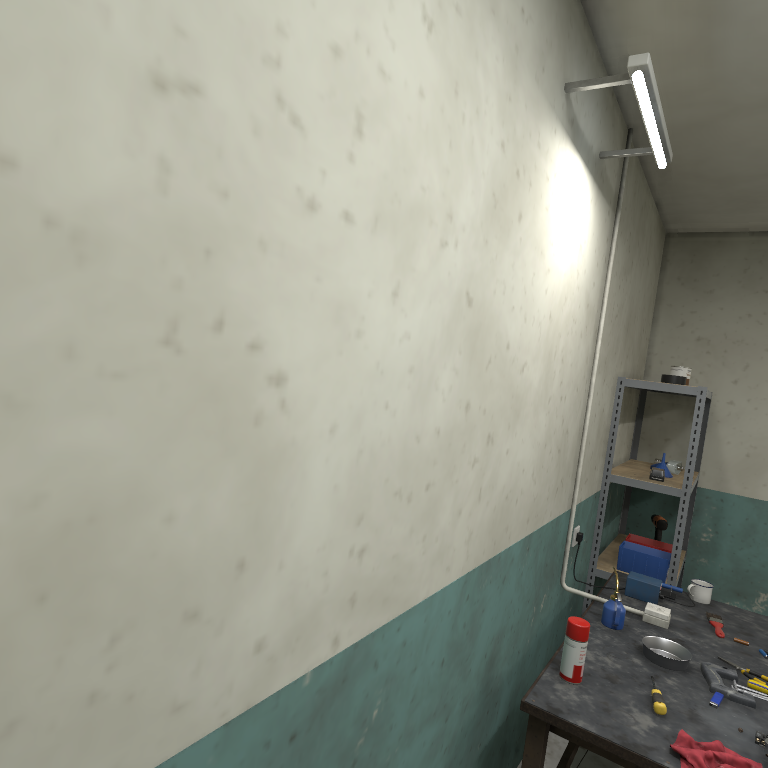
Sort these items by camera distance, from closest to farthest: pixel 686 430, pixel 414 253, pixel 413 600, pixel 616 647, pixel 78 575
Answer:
pixel 78 575
pixel 414 253
pixel 413 600
pixel 616 647
pixel 686 430

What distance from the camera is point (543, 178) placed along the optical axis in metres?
1.48

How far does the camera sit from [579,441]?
7.469ft

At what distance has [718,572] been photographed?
3322mm

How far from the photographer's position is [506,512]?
5.256 ft

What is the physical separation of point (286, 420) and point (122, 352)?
26.0 cm

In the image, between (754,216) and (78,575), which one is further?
(754,216)

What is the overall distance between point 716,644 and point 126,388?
2.27m

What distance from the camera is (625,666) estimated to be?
1735mm

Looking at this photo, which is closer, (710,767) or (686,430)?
(710,767)

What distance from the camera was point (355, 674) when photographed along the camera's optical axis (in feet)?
3.27

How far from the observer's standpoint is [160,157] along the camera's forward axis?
0.54m

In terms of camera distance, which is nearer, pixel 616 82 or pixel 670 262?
pixel 616 82

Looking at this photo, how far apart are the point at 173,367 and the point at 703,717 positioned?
1733 millimetres

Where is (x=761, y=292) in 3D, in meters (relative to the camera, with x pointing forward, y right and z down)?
(3.261, 2.274, -0.551)

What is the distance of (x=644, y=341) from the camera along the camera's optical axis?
134.61 inches

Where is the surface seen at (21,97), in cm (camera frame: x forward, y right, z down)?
(43.7, -29.3, -23.1)

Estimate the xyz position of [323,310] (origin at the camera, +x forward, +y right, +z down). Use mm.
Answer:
(785, -88, -107)

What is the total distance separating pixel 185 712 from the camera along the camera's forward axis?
0.67 metres

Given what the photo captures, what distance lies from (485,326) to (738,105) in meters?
1.51

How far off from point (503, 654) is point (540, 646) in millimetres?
512

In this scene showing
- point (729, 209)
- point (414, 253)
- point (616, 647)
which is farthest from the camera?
point (729, 209)

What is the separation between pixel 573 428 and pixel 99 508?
1922 millimetres
